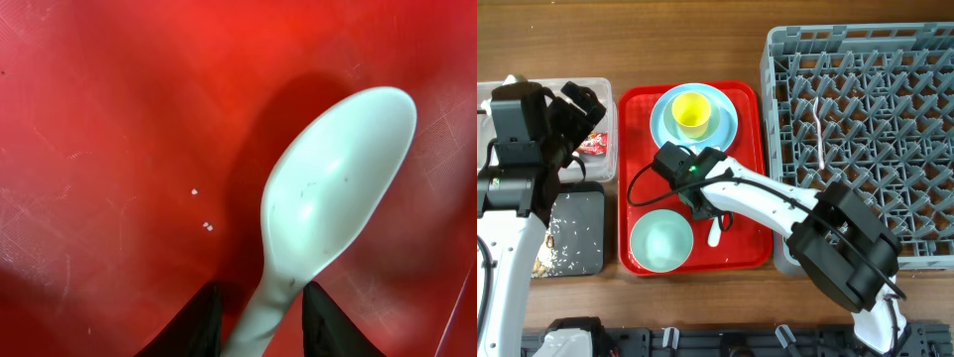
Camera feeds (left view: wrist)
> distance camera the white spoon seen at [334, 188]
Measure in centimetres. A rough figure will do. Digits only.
8
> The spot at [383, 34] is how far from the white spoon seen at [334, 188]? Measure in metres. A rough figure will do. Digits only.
0.04
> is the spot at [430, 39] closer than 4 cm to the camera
No
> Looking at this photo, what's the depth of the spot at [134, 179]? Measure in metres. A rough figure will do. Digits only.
0.08
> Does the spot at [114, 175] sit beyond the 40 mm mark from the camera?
Yes
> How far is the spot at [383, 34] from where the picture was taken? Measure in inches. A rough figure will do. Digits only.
3
